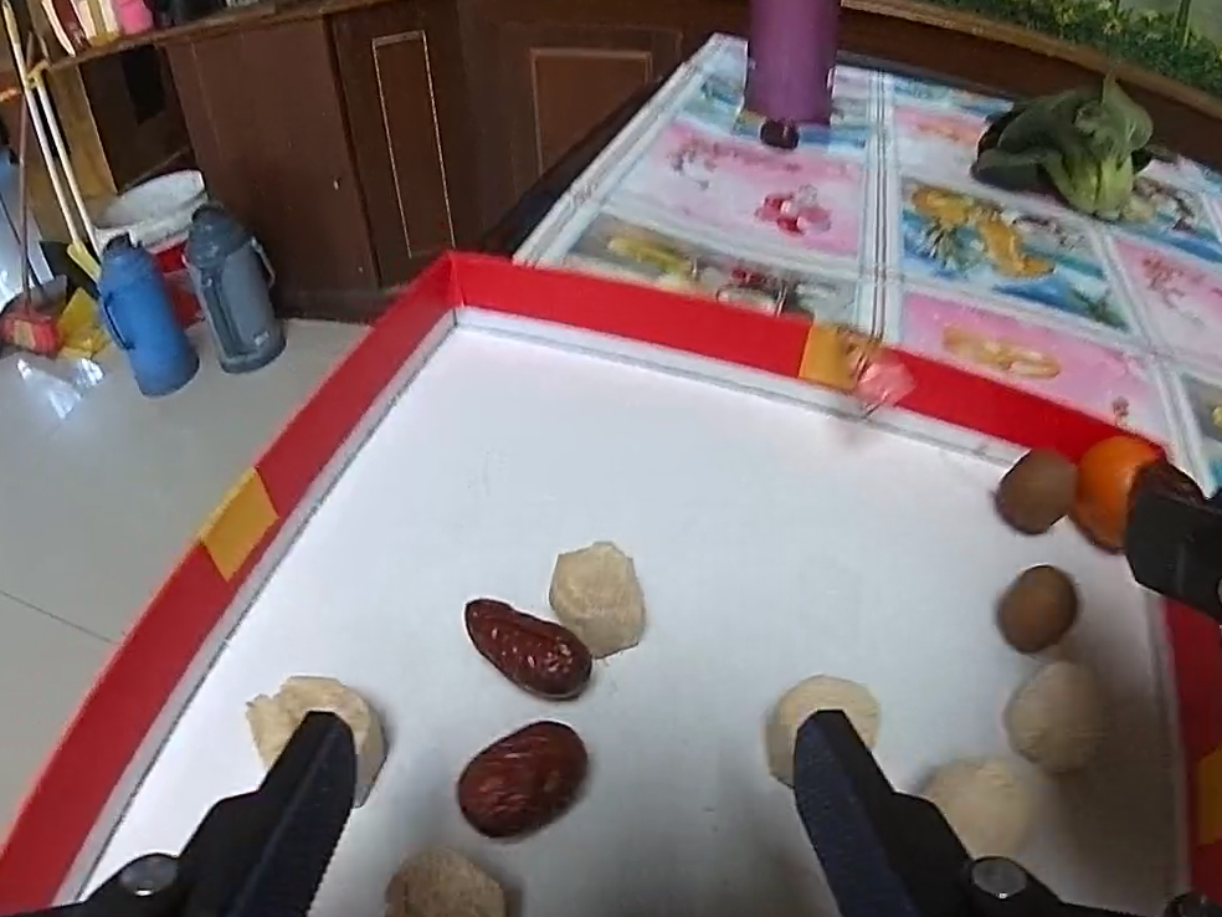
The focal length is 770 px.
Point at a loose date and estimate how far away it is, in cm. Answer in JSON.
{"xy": [520, 777], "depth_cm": 14.2}
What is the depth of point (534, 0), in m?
1.12
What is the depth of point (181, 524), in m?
1.26
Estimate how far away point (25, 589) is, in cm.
116.9
